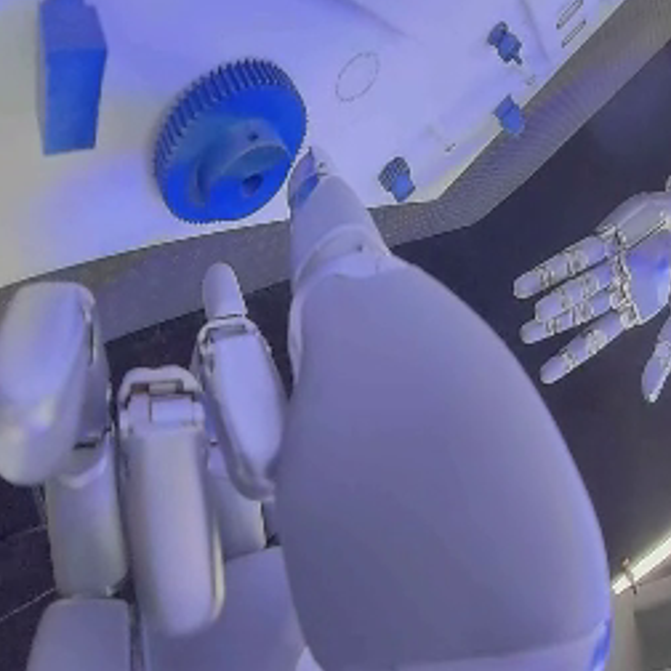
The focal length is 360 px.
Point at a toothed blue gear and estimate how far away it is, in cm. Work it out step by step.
Position in the image: (232, 137)
Edge pixels: (168, 205), (291, 82)
Apparent size = √((291 - 168)² + (205 - 82)²) = 174 px
Real size ≈ 5.5 cm
Distance = focal length · real size / apparent size = 360 · 5.5 / 174 = 11.4 cm
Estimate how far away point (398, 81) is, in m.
0.165
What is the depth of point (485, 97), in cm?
23.6
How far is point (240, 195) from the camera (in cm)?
12.7
